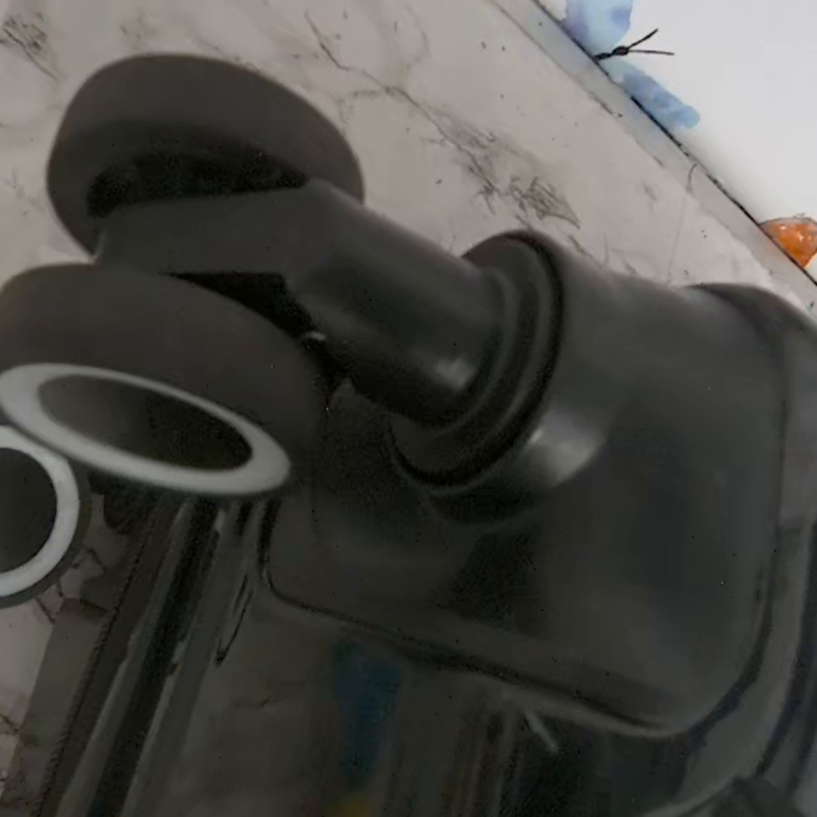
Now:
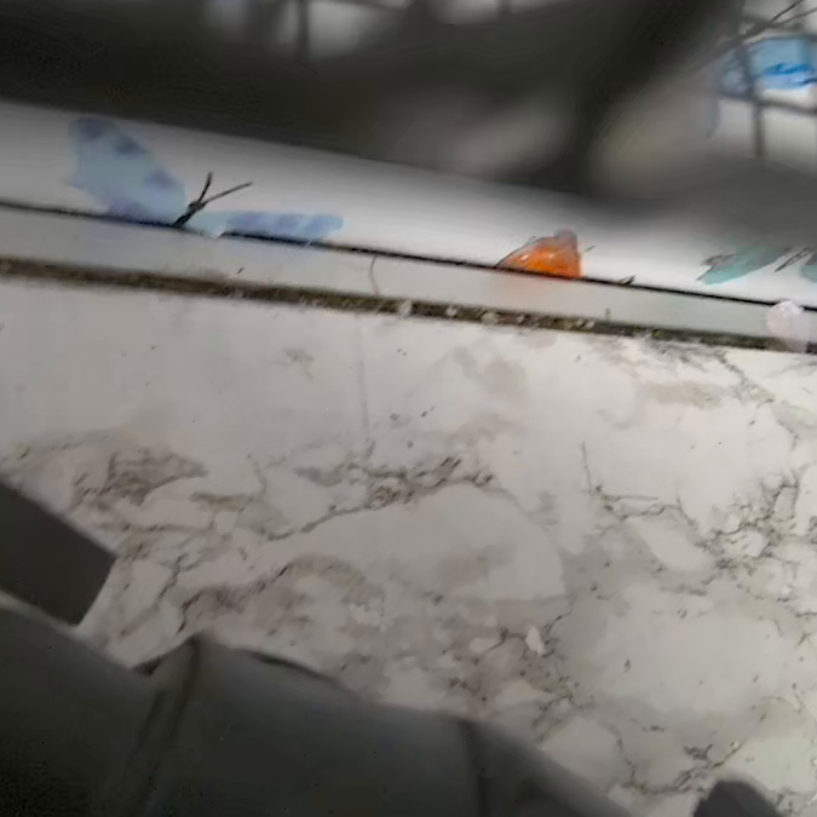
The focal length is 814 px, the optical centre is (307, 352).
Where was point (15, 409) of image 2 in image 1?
[464, 92]
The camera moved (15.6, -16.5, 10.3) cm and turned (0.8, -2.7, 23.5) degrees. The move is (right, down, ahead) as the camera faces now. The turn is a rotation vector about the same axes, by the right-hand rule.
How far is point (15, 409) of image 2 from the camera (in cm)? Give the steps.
In image 1: (464, 92)
Lens distortion: small, but non-square pixels can throw off triangulation
Depth ≈ 31.0 cm
